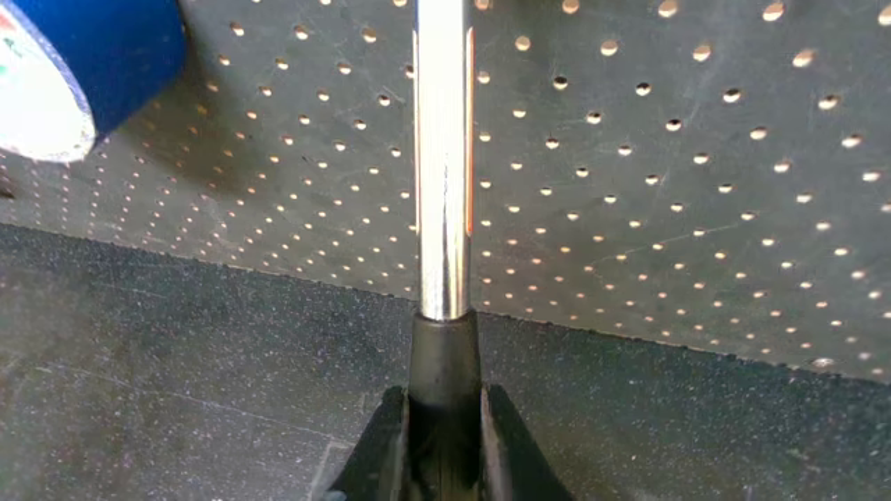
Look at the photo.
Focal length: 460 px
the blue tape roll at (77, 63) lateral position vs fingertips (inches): 4.7 to the left
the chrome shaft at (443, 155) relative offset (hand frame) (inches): 0.0 to the left / 2.0 up / 0.4 forward
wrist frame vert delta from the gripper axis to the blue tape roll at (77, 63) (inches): 2.3 up
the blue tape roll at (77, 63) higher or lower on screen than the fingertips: higher
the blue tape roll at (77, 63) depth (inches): 5.7
